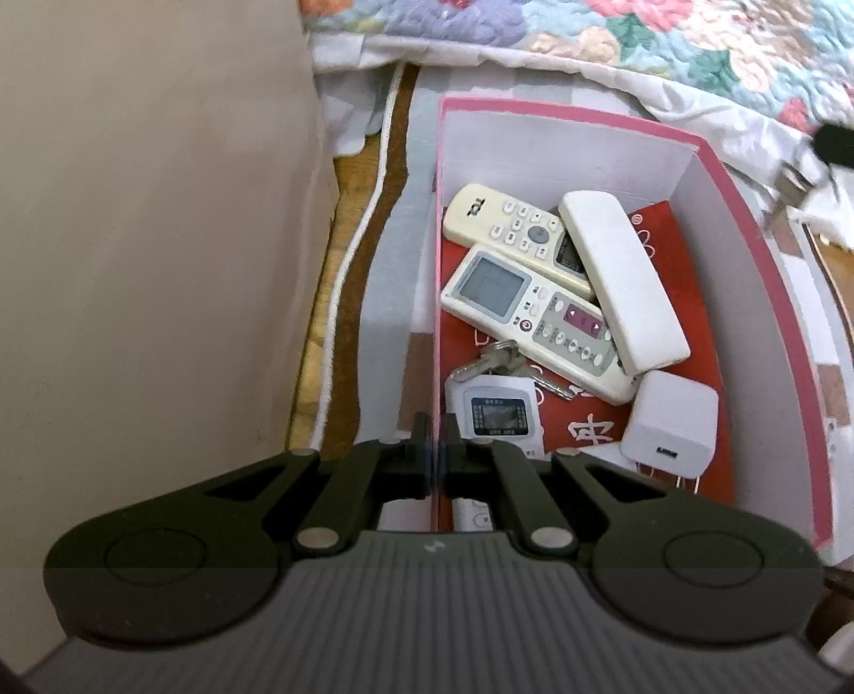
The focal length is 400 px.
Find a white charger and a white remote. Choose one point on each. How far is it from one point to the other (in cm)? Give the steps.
White charger: pixel (671, 430), depth ~ 17.9 cm
White remote: pixel (529, 235), depth ~ 27.1 cm
Gap in the image plane ~ 13.3 cm
Depth gap = 27.1 - 17.9 = 9.2 cm
Total distance = sqrt(gap in the image plane**2 + depth gap**2) = sqrt(13.3**2 + 9.2**2) = 16.2 cm
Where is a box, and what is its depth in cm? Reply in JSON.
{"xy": [529, 150], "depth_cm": 25.7}
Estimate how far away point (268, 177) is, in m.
0.192
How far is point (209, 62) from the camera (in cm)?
11.5
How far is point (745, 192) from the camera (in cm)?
35.2
